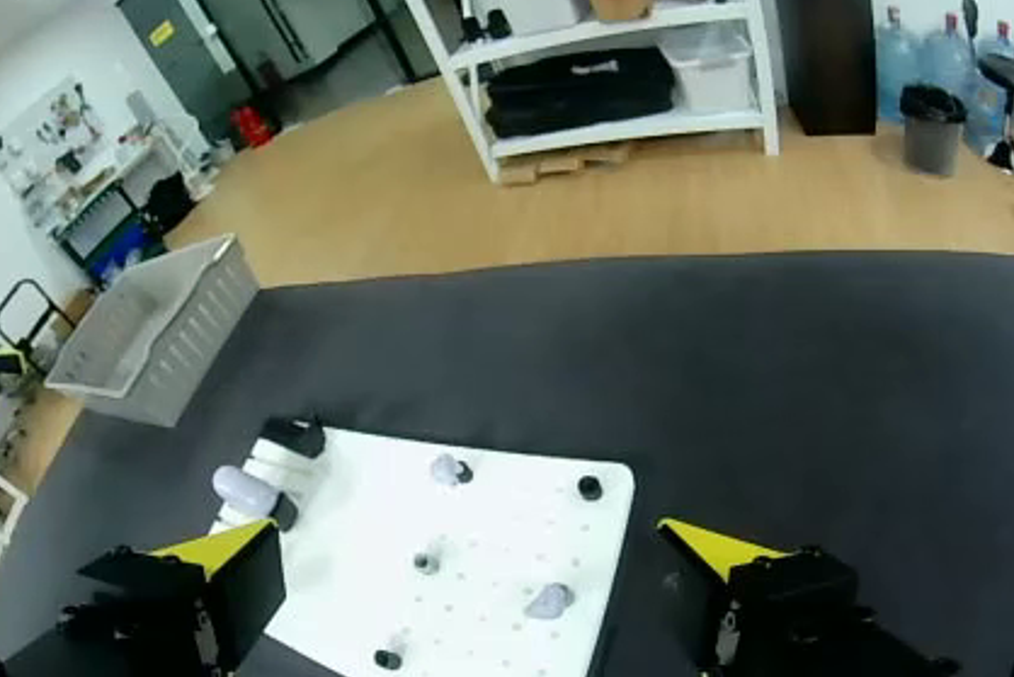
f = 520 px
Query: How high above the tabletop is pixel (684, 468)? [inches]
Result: Approximately 0.0 inches.
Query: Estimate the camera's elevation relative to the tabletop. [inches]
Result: Approximately 10.3 inches.
